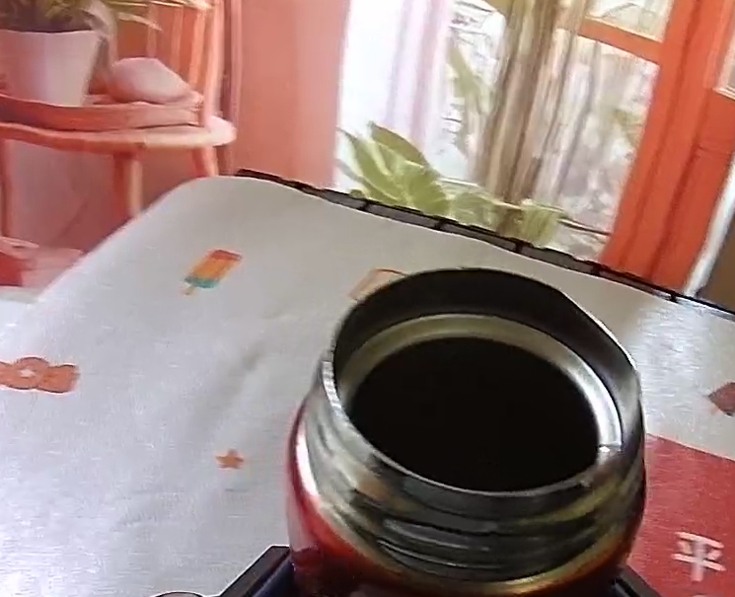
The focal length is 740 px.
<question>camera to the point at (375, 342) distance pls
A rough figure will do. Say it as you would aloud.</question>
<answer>twelve centimetres</answer>
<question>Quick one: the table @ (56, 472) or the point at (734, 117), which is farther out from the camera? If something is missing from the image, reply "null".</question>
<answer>the point at (734, 117)</answer>
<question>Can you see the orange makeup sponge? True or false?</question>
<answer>false</answer>
